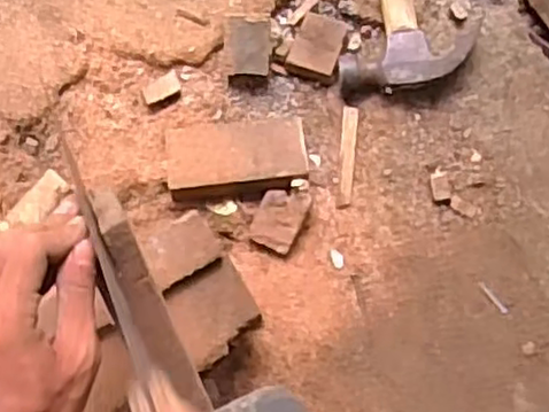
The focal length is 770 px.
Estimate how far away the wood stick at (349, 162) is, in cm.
66.8
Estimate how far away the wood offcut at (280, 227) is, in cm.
64.2
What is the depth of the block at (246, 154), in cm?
65.5
